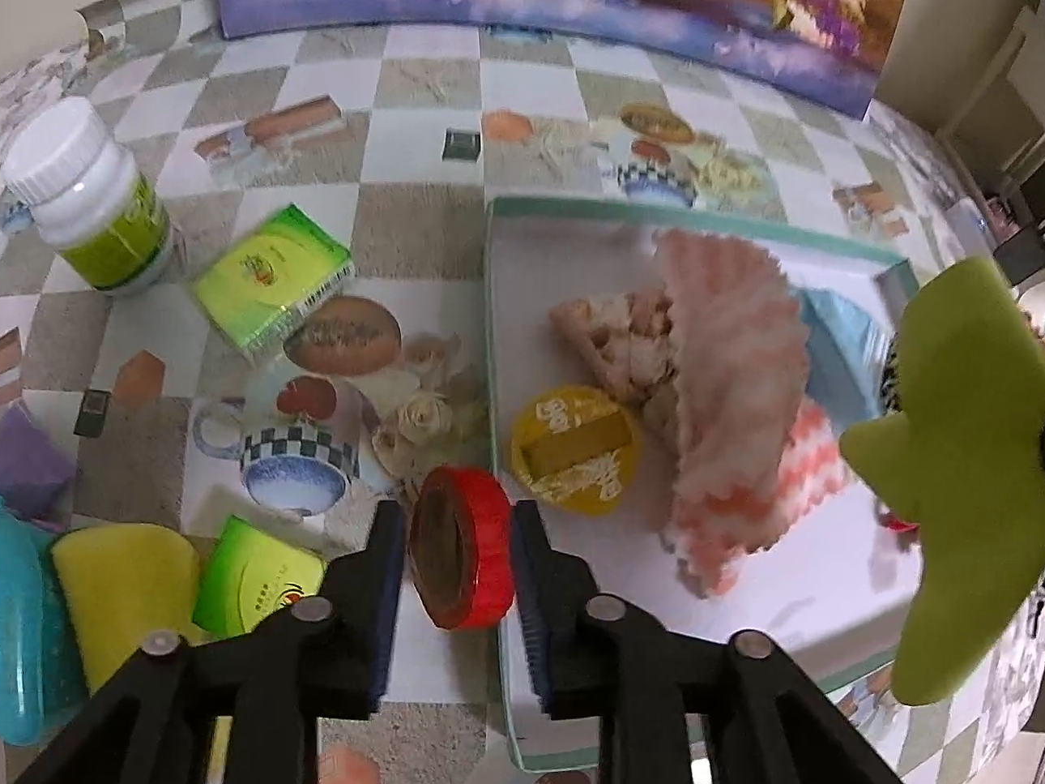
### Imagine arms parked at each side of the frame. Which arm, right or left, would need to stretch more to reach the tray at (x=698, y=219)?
left

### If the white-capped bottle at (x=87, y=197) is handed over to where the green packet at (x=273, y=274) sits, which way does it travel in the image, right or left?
right

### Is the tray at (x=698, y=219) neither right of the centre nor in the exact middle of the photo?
no

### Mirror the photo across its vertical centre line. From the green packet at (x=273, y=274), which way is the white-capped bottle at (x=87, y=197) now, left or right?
right

